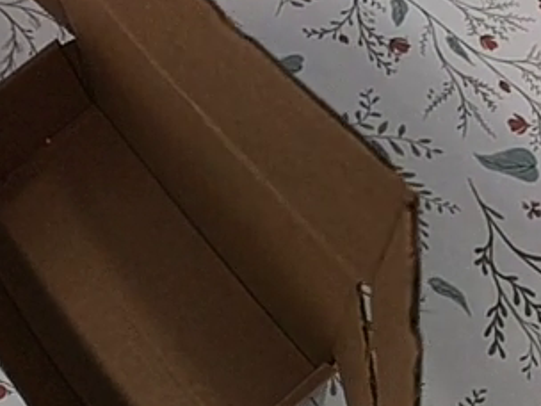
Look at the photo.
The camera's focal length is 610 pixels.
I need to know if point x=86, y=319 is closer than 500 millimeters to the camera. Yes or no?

yes

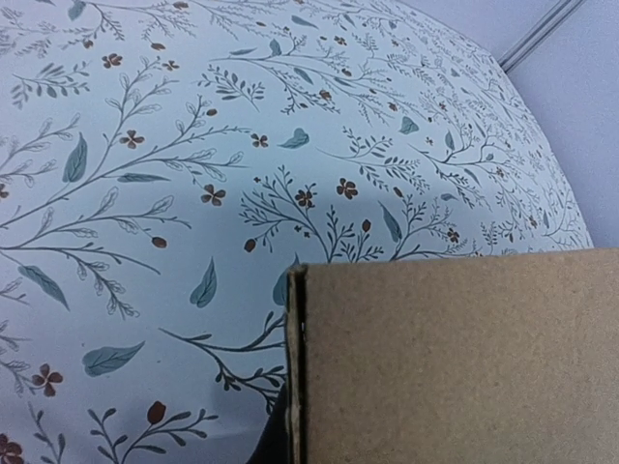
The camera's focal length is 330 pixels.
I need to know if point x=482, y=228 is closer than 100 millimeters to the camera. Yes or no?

no

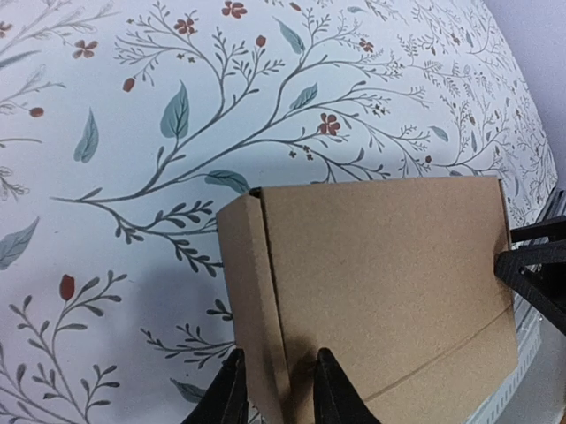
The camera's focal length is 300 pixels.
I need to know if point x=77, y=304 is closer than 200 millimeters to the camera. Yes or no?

yes

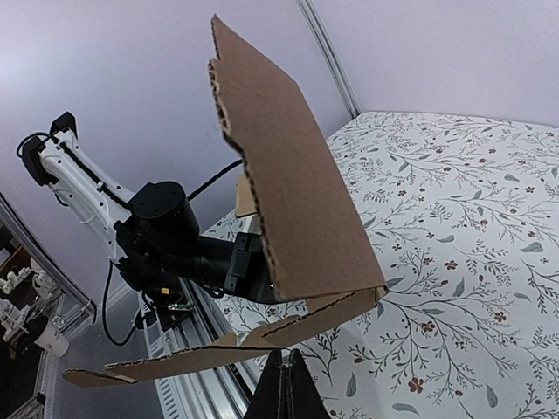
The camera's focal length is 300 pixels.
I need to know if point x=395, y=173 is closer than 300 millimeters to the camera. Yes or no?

no

